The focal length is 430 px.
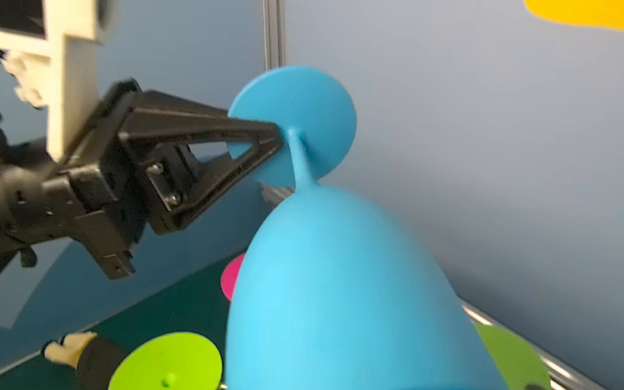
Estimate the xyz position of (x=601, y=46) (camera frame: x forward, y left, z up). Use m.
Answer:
(0.465, -0.320, 0.154)

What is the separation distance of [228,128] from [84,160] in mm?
72

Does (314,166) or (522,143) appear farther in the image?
(522,143)

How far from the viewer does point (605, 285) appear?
0.55 meters

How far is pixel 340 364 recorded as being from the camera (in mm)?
104

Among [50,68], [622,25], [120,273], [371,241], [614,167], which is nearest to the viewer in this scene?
[371,241]

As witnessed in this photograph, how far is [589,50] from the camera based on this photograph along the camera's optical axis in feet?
1.56

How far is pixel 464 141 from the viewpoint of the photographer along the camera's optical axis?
63.2cm

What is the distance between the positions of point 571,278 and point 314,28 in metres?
0.57

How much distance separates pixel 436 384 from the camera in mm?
98

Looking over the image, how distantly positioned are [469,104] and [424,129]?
90mm

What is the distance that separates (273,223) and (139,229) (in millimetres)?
110

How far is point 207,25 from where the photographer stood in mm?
780

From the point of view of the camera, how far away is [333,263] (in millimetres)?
130

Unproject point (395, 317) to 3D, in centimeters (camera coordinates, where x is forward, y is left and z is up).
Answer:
(11.3, -2.2, -2.9)

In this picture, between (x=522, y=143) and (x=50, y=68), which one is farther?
(x=522, y=143)

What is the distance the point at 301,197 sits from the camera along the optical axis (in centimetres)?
17.1
